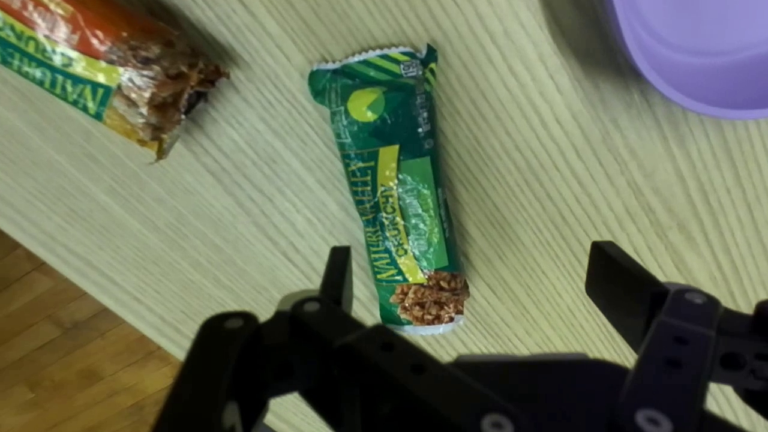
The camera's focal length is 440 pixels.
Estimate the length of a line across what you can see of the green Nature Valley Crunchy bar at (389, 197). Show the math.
True size ≈ 13.0 cm
Opposite edges: (370, 52), (408, 331)
Size in the image = √((408 - 370)² + (331 - 52)²) = 282 px
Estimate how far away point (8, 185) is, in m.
0.200
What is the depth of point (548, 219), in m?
0.215
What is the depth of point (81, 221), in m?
0.207
